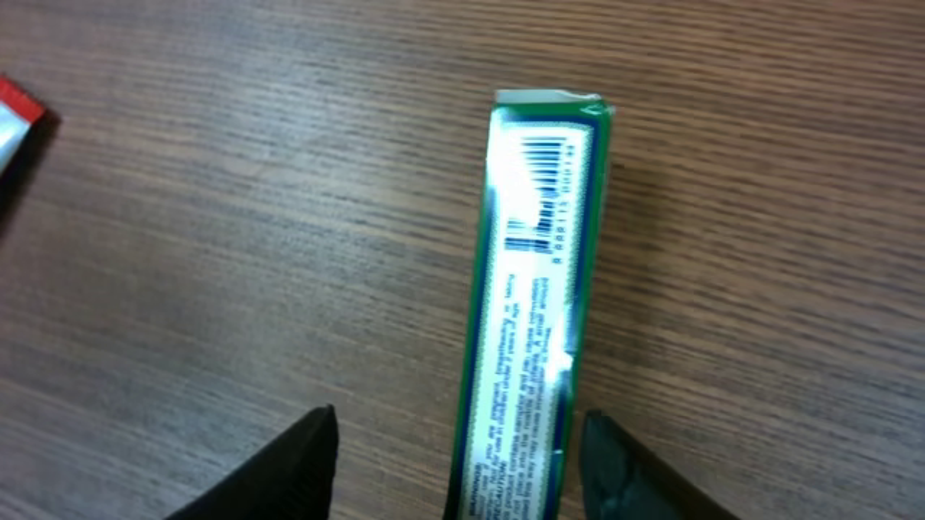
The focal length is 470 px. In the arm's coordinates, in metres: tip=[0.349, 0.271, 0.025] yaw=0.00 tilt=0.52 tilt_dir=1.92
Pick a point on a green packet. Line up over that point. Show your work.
Green packet: pixel (551, 123)
Going straight down, the gripper lands at: (457, 430)
Gap right in the picture ≈ 0.019 m
Gap up in the picture ≈ 0.060 m
Picture right, in the arm's axes = (cos(yaw), sin(yaw)) = (cos(0.00), sin(0.00)) = (1.000, 0.000)
Picture up, in the arm's axes = (-sin(yaw), cos(yaw)) = (0.000, 1.000)
Move = gap right * picture right + gap up * picture up = 0.019 * (1.000, 0.000) + 0.060 * (0.000, 1.000) = (0.019, 0.060) m
New position = tip + move = (0.349, 0.271) + (0.019, 0.060) = (0.368, 0.331) m
Distance to move = sqrt(0.019^2 + 0.060^2) = 0.063 m
Lined up to begin with (within 0.02 m)? 0.063 >= 0.02, so no
